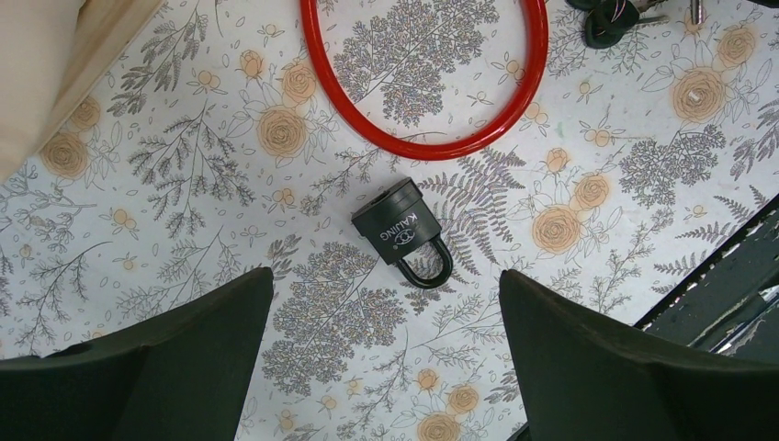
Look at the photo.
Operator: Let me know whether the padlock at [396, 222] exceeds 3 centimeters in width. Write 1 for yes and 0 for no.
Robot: 1
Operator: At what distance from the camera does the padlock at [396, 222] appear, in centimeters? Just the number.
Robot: 30.0
